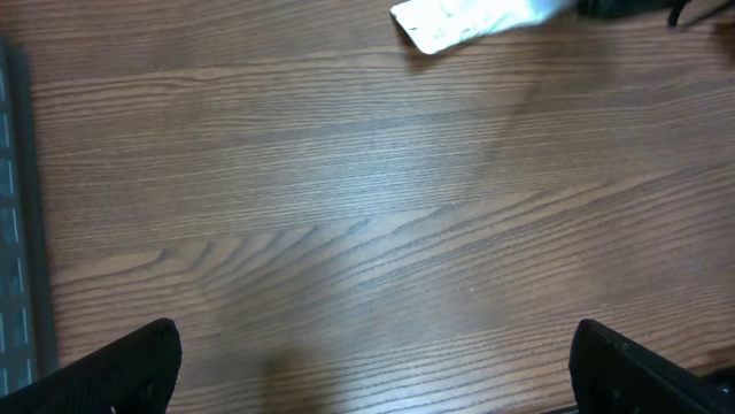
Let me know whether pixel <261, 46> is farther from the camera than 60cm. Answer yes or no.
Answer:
No.
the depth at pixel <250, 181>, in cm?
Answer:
34.0cm.
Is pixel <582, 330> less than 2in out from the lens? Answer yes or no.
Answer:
No.
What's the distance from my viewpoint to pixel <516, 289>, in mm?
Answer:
357mm.
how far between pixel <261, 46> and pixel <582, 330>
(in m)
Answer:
0.356m.
